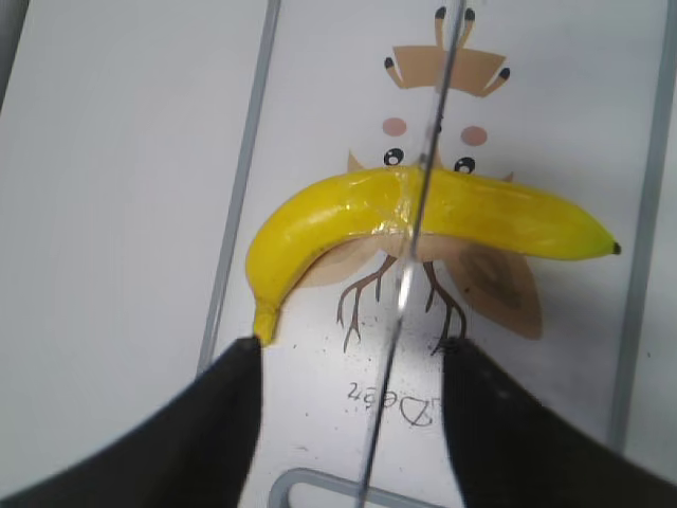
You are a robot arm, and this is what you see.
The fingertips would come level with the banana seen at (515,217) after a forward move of 128 mm.
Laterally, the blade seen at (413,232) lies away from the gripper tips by 32 mm to the right.
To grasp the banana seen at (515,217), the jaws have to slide right.
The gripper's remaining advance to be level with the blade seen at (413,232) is 138 mm.
